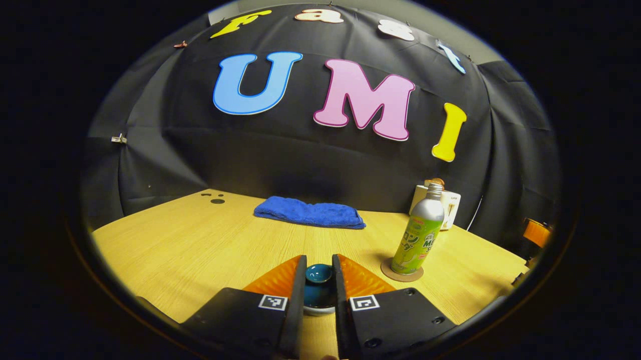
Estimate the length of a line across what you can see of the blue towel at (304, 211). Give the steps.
Actual span ≈ 33.7 cm
Endpoints: (258, 206), (362, 219)
Span in pixels = √((362 - 258)² + (219 - 206)²) = 105 px
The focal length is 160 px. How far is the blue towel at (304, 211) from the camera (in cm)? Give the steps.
Depth = focal length · actual span / span in pixels = 160 · 33.7 / 105 = 51.4 cm
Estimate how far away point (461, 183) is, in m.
0.624
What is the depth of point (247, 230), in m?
0.353
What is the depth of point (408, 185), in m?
0.660
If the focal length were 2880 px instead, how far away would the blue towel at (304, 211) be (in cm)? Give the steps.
Depth = focal length · actual span / span in pixels = 2880 · 33.7 / 105 = 924.3 cm
